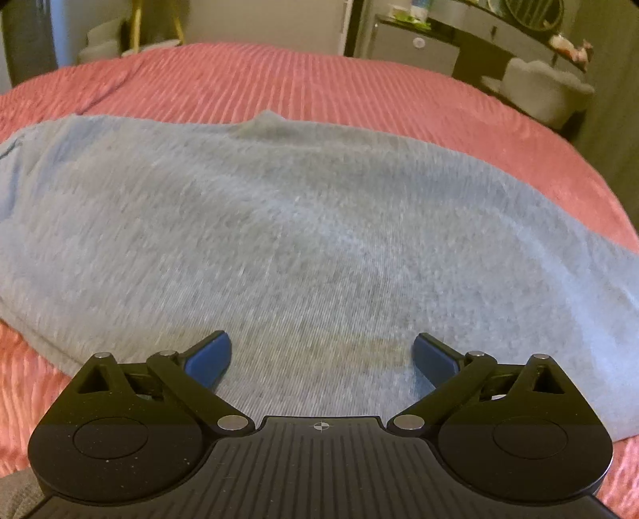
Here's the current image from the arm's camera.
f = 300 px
[request] At what distance from the camera does point <232, 201> appear (meters)? Round it.
[reply] The depth is 0.17 metres.
[request] What's the depth to point <284, 214> (meters)? Round it.
[reply] 0.17 metres.
[request] From point <232, 201>, how far is point <241, 252> (meters)? Round it.
[reply] Somewhere around 0.03 metres.
